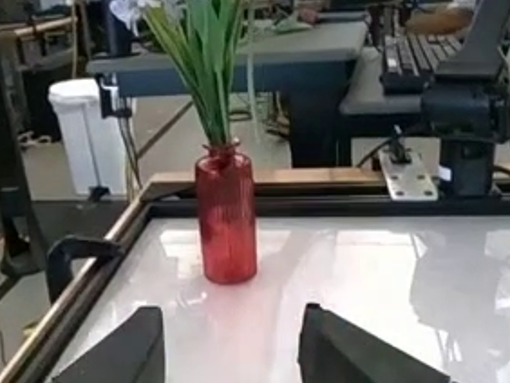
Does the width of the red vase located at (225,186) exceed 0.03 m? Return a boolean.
true
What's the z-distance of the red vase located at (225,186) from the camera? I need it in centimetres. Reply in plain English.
In camera coordinates, the red vase located at (225,186) has a depth of 51.5 cm.
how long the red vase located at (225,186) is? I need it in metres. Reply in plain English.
Measured end to end, the red vase located at (225,186) is approximately 0.129 m.
